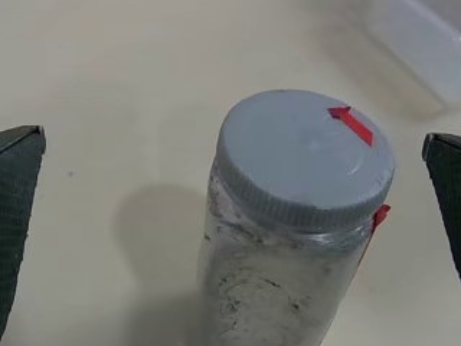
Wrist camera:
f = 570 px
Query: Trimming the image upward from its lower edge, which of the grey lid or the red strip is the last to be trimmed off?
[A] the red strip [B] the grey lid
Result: [A] the red strip
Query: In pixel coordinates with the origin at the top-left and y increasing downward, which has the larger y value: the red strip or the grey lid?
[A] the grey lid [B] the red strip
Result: [A] the grey lid
